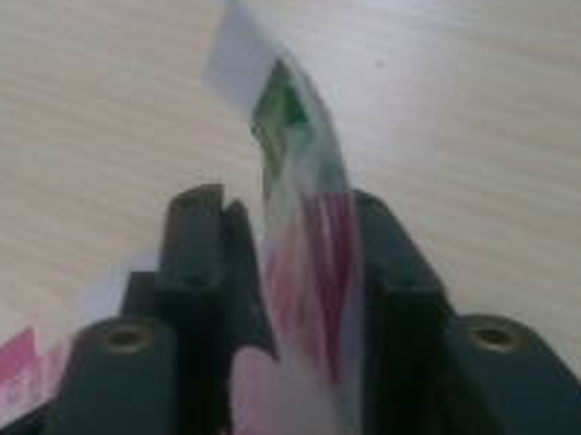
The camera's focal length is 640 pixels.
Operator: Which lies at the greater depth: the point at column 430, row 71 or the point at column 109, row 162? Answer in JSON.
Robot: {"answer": "point at column 430, row 71"}
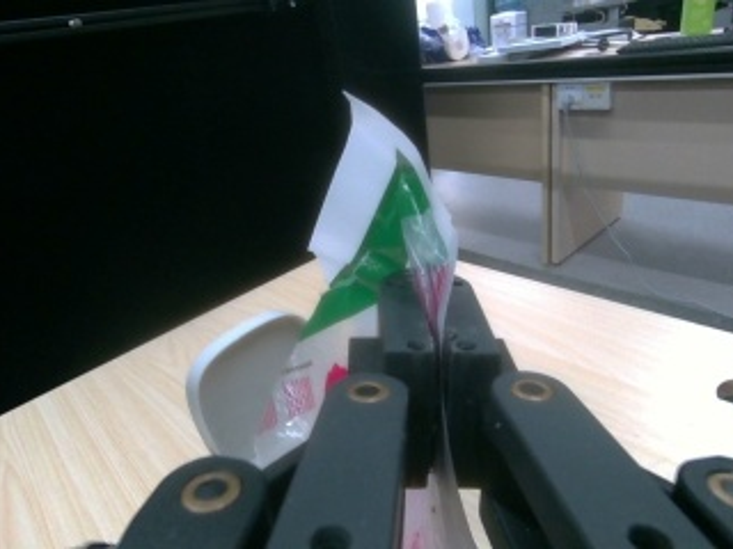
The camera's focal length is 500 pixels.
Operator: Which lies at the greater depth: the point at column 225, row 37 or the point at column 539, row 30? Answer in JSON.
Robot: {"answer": "point at column 539, row 30"}
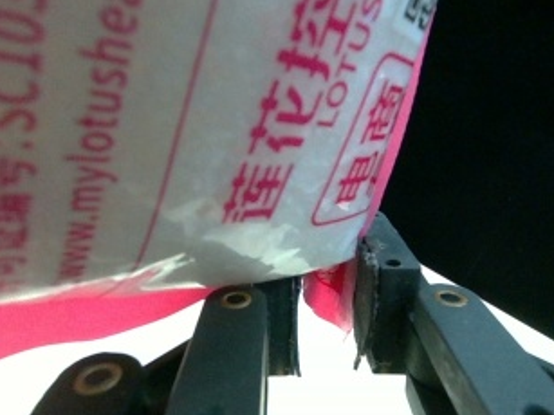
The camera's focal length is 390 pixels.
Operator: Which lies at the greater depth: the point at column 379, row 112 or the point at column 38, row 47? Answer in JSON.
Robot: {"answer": "point at column 379, row 112"}
